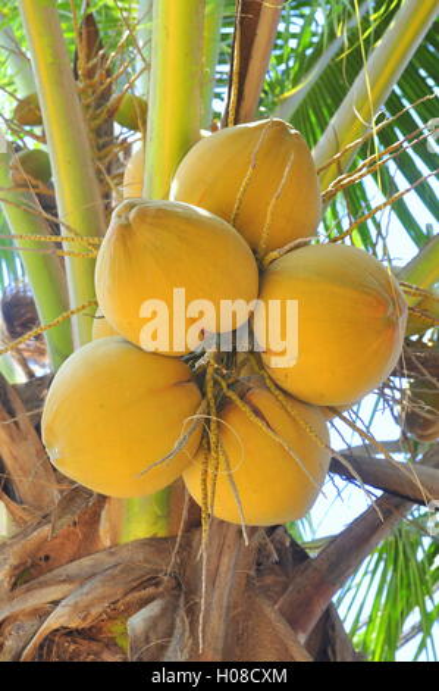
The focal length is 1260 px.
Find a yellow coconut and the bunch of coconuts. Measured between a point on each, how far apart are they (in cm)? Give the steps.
Yellow coconut: pixel (329, 324), depth ≈ 145.0 cm
Bunch of coconuts: pixel (216, 263), depth ≈ 144.1 cm
Difference in the image plane ≈ 14.7 cm
Depth difference = 145.0 - 144.1 = 0.9 cm
Distance = √(difference in the image plane² + depth difference²) = √(14.7² + 0.9²) = 14.7 cm
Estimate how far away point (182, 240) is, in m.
1.43
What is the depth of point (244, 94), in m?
1.76
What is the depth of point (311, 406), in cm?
155.1
